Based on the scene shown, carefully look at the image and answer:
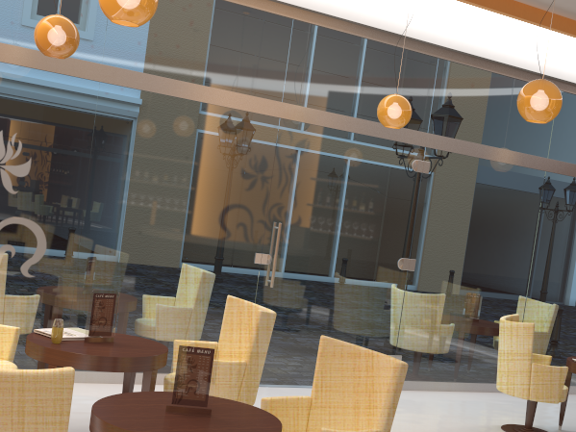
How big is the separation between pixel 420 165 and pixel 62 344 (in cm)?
447

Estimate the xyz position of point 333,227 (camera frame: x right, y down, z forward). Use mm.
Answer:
(436, 112, 8191)

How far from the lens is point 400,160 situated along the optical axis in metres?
8.47

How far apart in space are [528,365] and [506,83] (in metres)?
3.27

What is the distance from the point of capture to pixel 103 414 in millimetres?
3779

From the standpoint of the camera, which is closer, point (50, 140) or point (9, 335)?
point (9, 335)

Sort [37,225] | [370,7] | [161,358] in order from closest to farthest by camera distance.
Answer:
[161,358] < [37,225] < [370,7]

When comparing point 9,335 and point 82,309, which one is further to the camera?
point 82,309

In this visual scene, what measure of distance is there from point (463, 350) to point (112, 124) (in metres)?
4.36

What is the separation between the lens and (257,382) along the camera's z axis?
18.5ft

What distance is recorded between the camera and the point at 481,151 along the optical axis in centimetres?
889

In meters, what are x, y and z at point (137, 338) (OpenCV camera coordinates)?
(-1.01, 0.83, 5.83)

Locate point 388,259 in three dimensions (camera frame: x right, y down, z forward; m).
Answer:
(1.01, 0.43, 8.49)

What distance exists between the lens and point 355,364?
463 centimetres

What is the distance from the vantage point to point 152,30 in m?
7.32

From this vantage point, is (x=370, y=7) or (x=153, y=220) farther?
(x=370, y=7)

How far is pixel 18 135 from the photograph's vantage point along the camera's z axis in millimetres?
6913

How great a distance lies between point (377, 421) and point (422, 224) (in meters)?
4.44

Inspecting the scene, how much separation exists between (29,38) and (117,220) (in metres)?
1.58

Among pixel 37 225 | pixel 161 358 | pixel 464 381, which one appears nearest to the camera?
pixel 161 358

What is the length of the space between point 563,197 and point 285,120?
3.56 meters

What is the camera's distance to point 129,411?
3.88 metres

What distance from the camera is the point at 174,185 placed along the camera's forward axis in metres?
7.48
